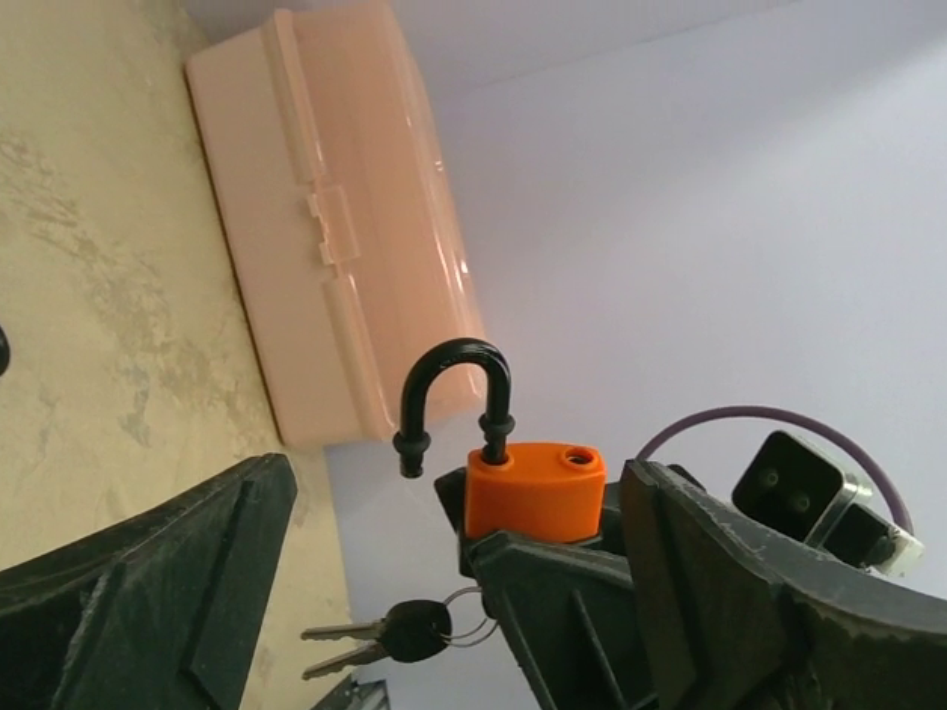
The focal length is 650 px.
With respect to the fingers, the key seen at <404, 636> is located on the left.
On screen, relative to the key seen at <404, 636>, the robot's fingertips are higher.
